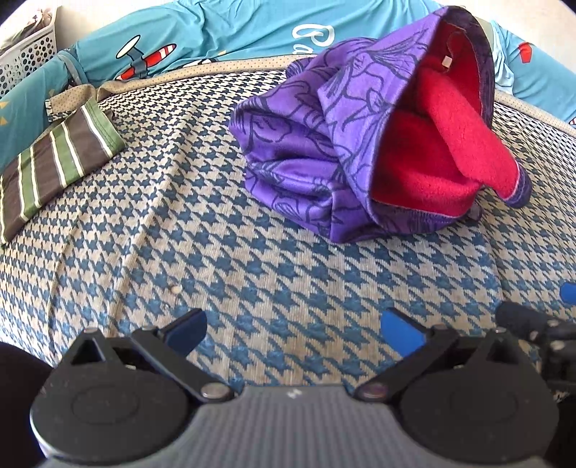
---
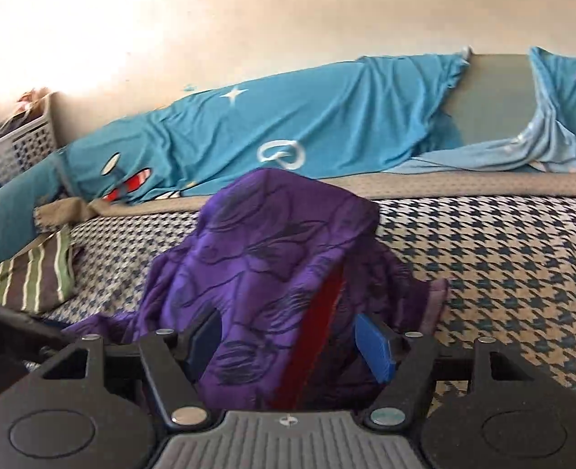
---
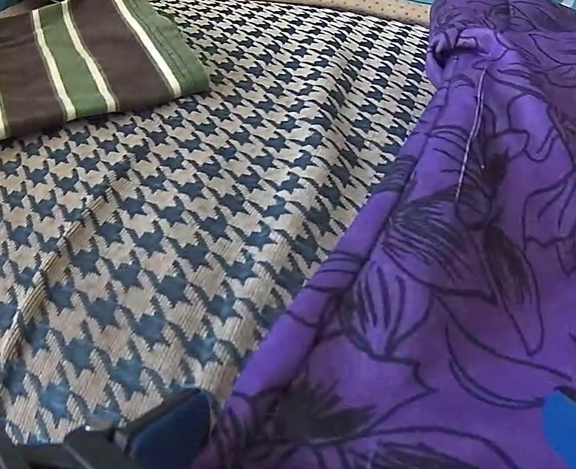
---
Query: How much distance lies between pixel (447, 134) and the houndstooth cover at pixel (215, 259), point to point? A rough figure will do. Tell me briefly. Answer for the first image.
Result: About 189 millimeters.
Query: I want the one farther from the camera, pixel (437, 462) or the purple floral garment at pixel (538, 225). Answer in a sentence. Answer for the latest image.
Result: The more distant is the purple floral garment at pixel (538, 225).
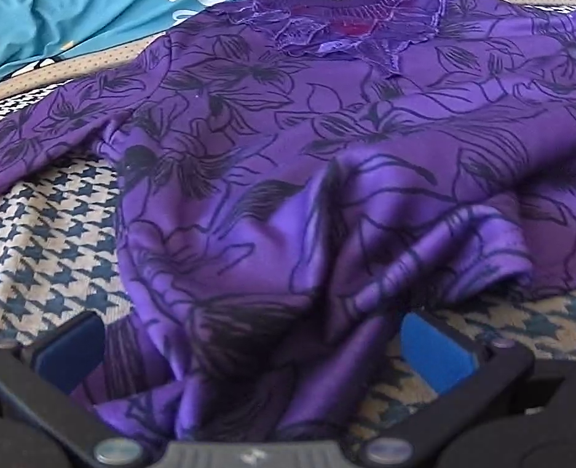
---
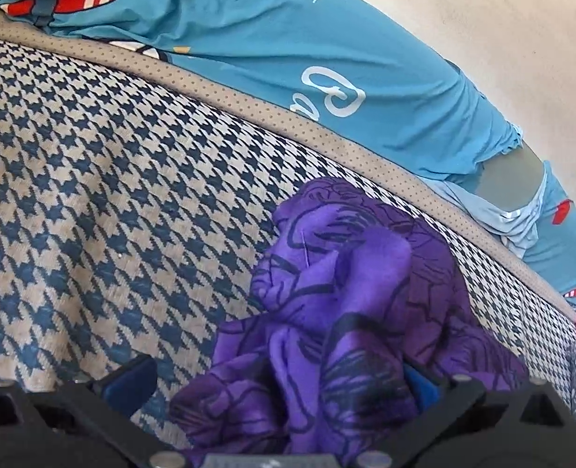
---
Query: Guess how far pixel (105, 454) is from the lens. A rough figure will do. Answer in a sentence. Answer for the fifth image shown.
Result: I'd estimate 52 millimeters.
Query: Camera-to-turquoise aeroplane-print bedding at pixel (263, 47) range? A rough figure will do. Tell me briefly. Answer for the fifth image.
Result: About 349 millimeters.
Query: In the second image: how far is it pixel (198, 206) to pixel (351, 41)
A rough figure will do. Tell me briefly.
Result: Roughly 364 millimeters.
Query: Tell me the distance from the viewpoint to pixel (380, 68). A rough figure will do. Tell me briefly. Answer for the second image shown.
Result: Somewhere near 410 millimeters.
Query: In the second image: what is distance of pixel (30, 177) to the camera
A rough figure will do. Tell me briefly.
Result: Around 612 millimeters.
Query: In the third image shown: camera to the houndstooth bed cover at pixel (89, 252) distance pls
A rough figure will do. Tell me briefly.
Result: Roughly 236 millimeters.
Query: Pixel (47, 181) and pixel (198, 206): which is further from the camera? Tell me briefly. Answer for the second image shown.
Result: Farther: pixel (47, 181)
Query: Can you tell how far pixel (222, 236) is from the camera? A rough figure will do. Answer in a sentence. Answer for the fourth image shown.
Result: Its depth is about 206 millimeters.
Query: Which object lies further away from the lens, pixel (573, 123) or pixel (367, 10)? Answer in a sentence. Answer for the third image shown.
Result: Pixel (367, 10) is the more distant one.
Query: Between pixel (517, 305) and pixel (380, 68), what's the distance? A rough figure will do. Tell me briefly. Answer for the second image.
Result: About 342 millimeters.
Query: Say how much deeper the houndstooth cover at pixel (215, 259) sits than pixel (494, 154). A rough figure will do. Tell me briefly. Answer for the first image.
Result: 85 millimeters more distance.
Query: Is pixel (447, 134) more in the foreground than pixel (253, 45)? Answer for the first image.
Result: Yes
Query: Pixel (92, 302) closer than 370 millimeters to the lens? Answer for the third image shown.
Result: Yes
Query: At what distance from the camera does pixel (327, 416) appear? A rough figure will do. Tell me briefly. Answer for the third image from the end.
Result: Depth: 164 millimeters.
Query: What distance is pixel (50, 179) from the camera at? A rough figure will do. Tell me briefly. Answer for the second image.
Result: Depth: 650 millimeters.
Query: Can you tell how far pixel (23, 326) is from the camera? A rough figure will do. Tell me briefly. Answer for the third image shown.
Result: About 200 millimeters.
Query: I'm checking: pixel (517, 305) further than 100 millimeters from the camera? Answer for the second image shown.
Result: Yes
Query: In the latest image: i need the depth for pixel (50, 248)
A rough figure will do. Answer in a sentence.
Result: Pixel (50, 248) sits about 167 millimeters away.
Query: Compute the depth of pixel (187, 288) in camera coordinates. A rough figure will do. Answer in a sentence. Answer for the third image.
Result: I'd say 219 millimeters.
